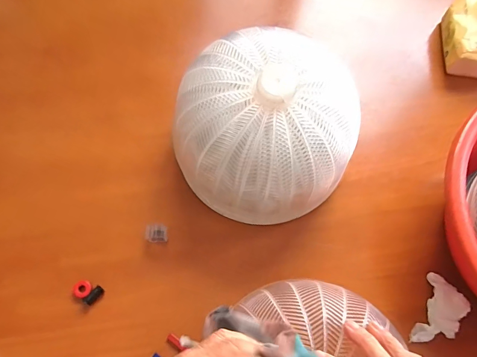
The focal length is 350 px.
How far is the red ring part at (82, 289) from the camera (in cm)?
45.6
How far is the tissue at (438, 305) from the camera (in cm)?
45.0
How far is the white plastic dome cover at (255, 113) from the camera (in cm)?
44.9
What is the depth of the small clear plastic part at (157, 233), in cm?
47.8
